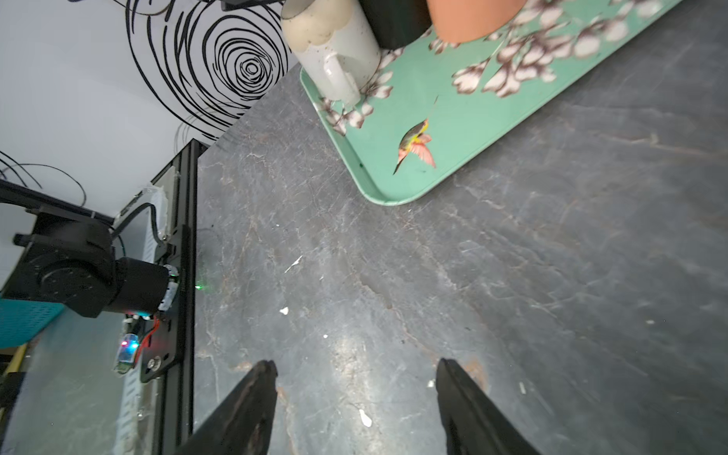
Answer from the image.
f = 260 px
Between the point at (469, 122) and the point at (315, 152), what's closest to the camera? Answer: point at (469, 122)
Does the point at (646, 146) lie beyond 9 centimeters of the camera? Answer: yep
Which has the larger distance to the camera, the point at (513, 403) or the point at (408, 286)? Answer: point at (408, 286)
